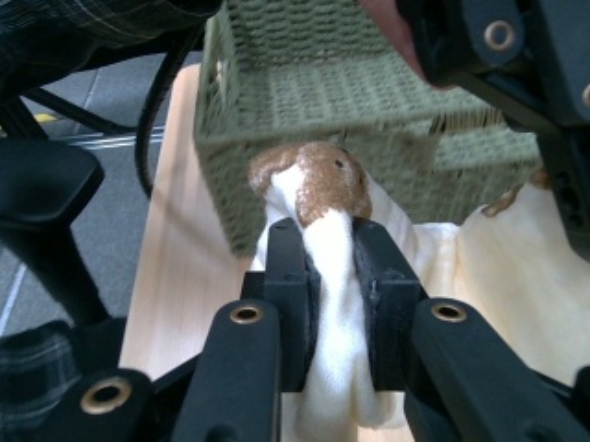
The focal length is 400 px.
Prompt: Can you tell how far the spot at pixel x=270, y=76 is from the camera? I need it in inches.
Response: 18.4 in

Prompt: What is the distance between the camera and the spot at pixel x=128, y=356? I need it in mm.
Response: 276 mm

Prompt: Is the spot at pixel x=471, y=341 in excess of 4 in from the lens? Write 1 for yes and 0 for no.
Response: 0

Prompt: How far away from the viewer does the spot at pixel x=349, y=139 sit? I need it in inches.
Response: 9.5 in

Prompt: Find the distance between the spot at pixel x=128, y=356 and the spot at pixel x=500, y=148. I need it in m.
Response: 0.289 m

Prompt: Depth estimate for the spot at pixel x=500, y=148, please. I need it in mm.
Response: 265 mm

